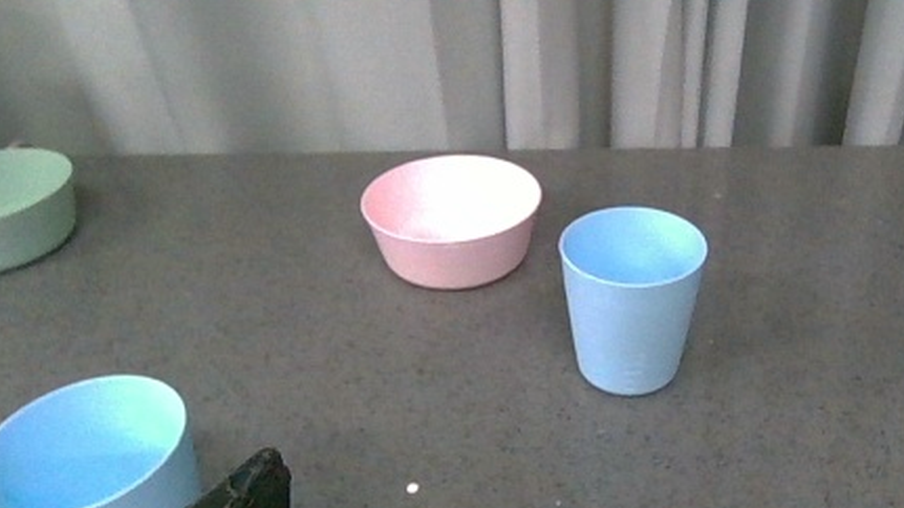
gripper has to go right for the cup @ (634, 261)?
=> Yes
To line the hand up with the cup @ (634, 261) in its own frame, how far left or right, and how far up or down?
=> 1.2 inches right, 6.2 inches down
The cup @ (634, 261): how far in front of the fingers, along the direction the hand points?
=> 13.4 inches
